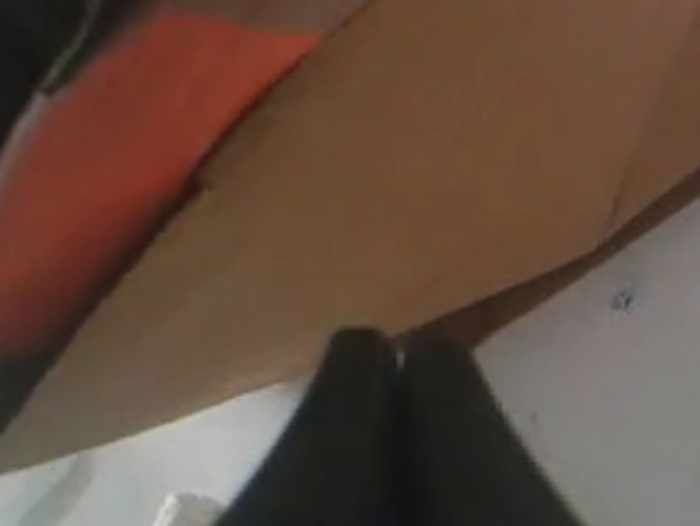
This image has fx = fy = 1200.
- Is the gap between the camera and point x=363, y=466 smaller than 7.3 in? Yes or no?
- Yes
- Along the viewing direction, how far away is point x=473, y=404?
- About 4.1 in
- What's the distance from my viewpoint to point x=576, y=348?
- About 13.8 in
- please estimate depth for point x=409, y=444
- About 3.8 in
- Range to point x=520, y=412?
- About 13.6 in
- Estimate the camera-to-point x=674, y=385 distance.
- About 13.2 in
